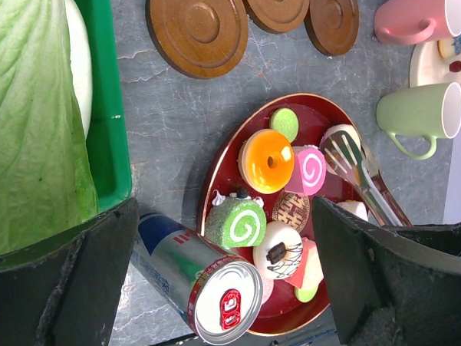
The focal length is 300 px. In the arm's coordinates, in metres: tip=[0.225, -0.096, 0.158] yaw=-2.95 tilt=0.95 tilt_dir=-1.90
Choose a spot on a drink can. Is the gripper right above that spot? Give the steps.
Drink can: pixel (213, 288)
Spot straight below the gripper: (129, 175)
Gap right in the picture: about 0.006 m
Gap up in the picture: about -0.053 m
Picture right, in the arm's axes = (cos(yaw), sin(yaw)) = (cos(-2.95), sin(-2.95)) = (-0.982, -0.190)
Picture up, in the arm's axes = (-sin(yaw), cos(yaw)) = (0.190, -0.982)
Move = gap right * picture right + gap up * picture up = 0.006 * (-0.982, -0.190) + (-0.053) * (0.190, -0.982) = (-0.016, 0.051) m
Target = tip + move = (0.225, -0.096) + (-0.016, 0.051) = (0.209, -0.045) m
Length of the move = sqrt((-0.016)^2 + 0.051^2) = 0.053 m
Lined up (within 0.02 m)? 0.053 >= 0.02, so no
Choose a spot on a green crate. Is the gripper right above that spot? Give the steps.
Green crate: pixel (106, 140)
Spot straight below the gripper: (129, 175)
Gap right in the picture: about -0.033 m
Gap up in the picture: about 0.032 m
Picture right, in the arm's axes = (cos(yaw), sin(yaw)) = (cos(-2.95), sin(-2.95)) = (-0.982, -0.190)
Picture up, in the arm's axes = (-sin(yaw), cos(yaw)) = (0.190, -0.982)
Move = gap right * picture right + gap up * picture up = -0.033 * (-0.982, -0.190) + 0.032 * (0.190, -0.982) = (0.038, -0.025) m
Target = tip + move = (0.225, -0.096) + (0.038, -0.025) = (0.263, -0.121) m
Length of the move = sqrt(0.038^2 + (-0.025)^2) = 0.045 m
Lined up (within 0.02 m)? 0.045 >= 0.02, so no
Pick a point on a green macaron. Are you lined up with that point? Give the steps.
Green macaron: pixel (283, 121)
Spot straight below the gripper: (129, 175)
Gap right in the picture: about 0.180 m
Gap up in the picture: about 0.055 m
Picture right, in the arm's axes = (cos(yaw), sin(yaw)) = (cos(-2.95), sin(-2.95)) = (-0.982, -0.190)
Picture up, in the arm's axes = (-sin(yaw), cos(yaw)) = (0.190, -0.982)
Move = gap right * picture right + gap up * picture up = 0.180 * (-0.982, -0.190) + 0.055 * (0.190, -0.982) = (-0.166, -0.088) m
Target = tip + move = (0.225, -0.096) + (-0.166, -0.088) = (0.059, -0.184) m
Length of the move = sqrt((-0.166)^2 + (-0.088)^2) = 0.188 m
Lined up (within 0.02 m)? 0.188 >= 0.02, so no
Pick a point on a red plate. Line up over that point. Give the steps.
Red plate: pixel (283, 314)
Spot straight below the gripper: (129, 175)
Gap right in the picture: about 0.199 m
Gap up in the picture: about -0.202 m
Picture right, in the arm's axes = (cos(yaw), sin(yaw)) = (cos(-2.95), sin(-2.95)) = (-0.982, -0.190)
Picture up, in the arm's axes = (-sin(yaw), cos(yaw)) = (0.190, -0.982)
Move = gap right * picture right + gap up * picture up = 0.199 * (-0.982, -0.190) + (-0.202) * (0.190, -0.982) = (-0.234, 0.161) m
Target = tip + move = (0.225, -0.096) + (-0.234, 0.161) = (-0.009, 0.065) m
Length of the move = sqrt((-0.234)^2 + 0.161^2) = 0.284 m
Lined up already (within 0.02 m)? 0.284 >= 0.02, so no
